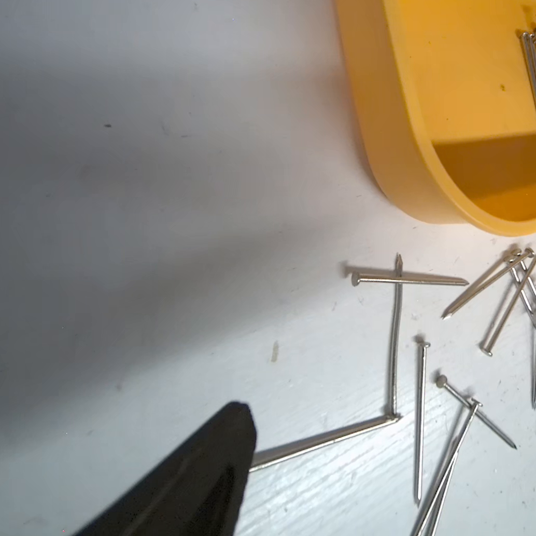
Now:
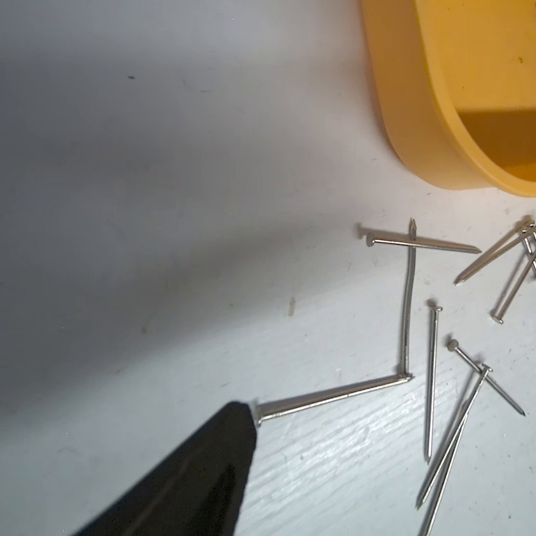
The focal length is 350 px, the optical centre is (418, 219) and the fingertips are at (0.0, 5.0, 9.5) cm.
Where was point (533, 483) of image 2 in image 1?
[526, 518]
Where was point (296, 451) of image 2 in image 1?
[280, 503]
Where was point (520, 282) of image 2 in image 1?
[508, 312]
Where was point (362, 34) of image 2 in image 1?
[342, 65]
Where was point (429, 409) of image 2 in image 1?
[418, 449]
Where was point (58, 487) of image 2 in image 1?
out of view
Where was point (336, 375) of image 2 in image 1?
[322, 420]
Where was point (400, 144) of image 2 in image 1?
[383, 179]
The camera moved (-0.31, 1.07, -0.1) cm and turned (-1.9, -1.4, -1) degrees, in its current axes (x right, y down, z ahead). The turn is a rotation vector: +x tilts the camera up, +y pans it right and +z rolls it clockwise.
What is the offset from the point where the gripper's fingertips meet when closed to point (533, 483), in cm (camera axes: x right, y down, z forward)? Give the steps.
Same point in image 1: (526, 518)
Lens distortion: small
Corrected for the turn = (526, 518) rotated by (1.9, 1.4, 1) degrees = (527, 502)
Disparity in y = 502 − 483 = 19 px
Pixels from centre = 502 − 219 = 283 px
Depth = (focal length × move down − pixels from centre × move ahead) ÷ disparity = (350 × 1.07 − 283 × (-0.1)) ÷ 19 = (374.5 − (-28.3)) ÷ 19 = 402.8 ÷ 19 = 21.2 cm
Right of the camera ≈ 7.0 cm
Down from the camera ≈ 15.1 cm
From the fingertips = (right, down, depth) − fingertips = (7.0, 15.1, 21.2) − (0.0, 5.0, 9.5) = (7.0, 10.1, 11.7) cm
Would the fingertips close on that exact spot? no
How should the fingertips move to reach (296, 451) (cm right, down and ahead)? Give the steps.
Same point in image 1: (280, 503)
Lens distortion: small
Corrected for the turn = (280, 503) rotated by (1.9, 1.4, 1) degrees = (289, 479)
Disparity in y = 479 − 451 = 28 px
Pixels from centre = 479 − 219 = 260 px
Depth = (focal length × move down − pixels from centre × move ahead) ÷ disparity = (350 × 1.07 − 260 × (-0.1)) ÷ 28 = (374.5 − (-26)) ÷ 28 = 400.5 ÷ 28 = 14.3 cm
Right of the camera ≈ -5.0 cm
Down from the camera ≈ 8.9 cm
From the fingertips = (right, down, depth) − fingertips = (-5.0, 8.9, 14.3) − (0.0, 5.0, 9.5) = (-5.0, 3.9, 4.8) cm
Would the fingertips close on that exact spot? no
